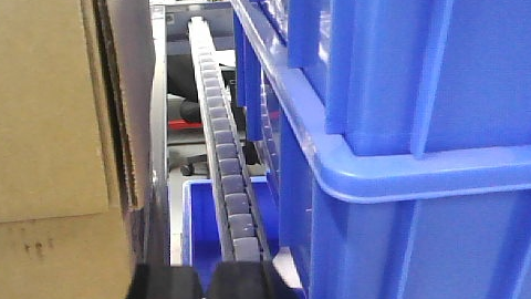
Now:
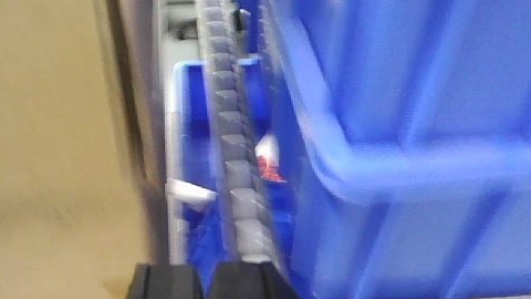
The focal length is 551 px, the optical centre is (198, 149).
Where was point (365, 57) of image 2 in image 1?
[364, 51]
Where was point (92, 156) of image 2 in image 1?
[76, 167]
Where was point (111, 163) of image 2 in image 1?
[96, 176]
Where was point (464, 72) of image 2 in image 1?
[470, 61]
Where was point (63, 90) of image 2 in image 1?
[47, 82]
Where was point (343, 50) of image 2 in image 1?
[341, 56]
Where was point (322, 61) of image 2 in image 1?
[322, 92]
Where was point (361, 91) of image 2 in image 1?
[363, 91]
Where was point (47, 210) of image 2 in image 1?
[25, 241]
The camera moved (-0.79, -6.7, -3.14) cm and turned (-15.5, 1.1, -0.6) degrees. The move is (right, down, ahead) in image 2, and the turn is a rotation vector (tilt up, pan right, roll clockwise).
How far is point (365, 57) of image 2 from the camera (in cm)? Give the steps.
In image 1: (364, 51)
Lens distortion: small
With the camera's turn undone = (364, 51) rotated by (15.5, -1.1, 0.6) degrees = (369, -112)
Parallax in y = -112 - 57 = -169 px
Pixels from centre = -112 - 149 = -261 px
Depth = (focal length × move down - pixels from centre × move ahead) / parallax = (551 × (-6.7) - (-261) × (-3.14)) / (-169) = (-3691.7 - 819.54) / (-169) = -4511.24 / (-169) = 26.7 cm
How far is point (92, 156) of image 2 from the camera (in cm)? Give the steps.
In image 1: (76, 167)
Lens distortion: small
With the camera's turn undone = (76, 167) rotated by (15.5, -1.1, 0.6) degrees = (62, 14)
Parallax in y = 14 - 156 = -142 px
Pixels from centre = 14 - 149 = -135 px
Depth = (focal length × move down - pixels from centre × move ahead) / parallax = (551 × (-6.7) - (-135) × (-3.14)) / (-142) = (-3691.7 - 423.9) / (-142) = -4115.6 / (-142) = 29.0 cm
